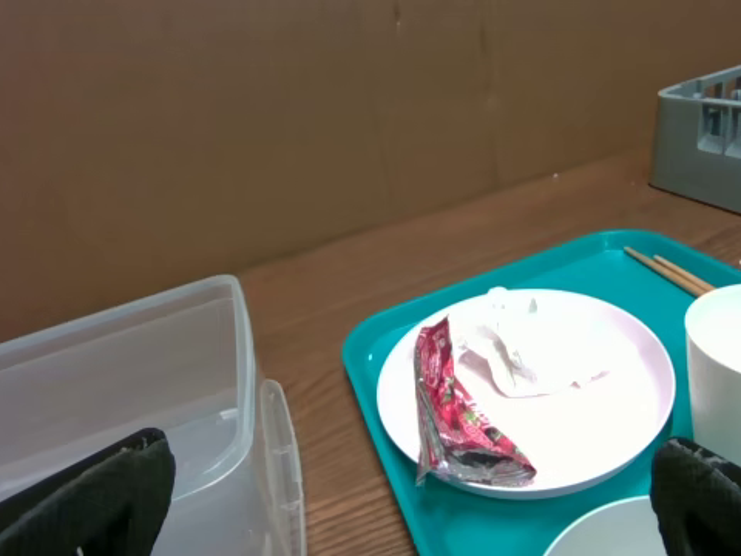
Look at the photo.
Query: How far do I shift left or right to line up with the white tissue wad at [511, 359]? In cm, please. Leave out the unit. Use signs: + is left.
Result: -6.2
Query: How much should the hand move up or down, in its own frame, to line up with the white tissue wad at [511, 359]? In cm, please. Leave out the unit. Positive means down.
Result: 11.3
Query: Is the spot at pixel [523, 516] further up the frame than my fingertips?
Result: no
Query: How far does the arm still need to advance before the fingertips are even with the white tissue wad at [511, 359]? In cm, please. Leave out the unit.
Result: 19.4
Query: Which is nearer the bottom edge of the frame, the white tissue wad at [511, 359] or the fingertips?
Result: the fingertips
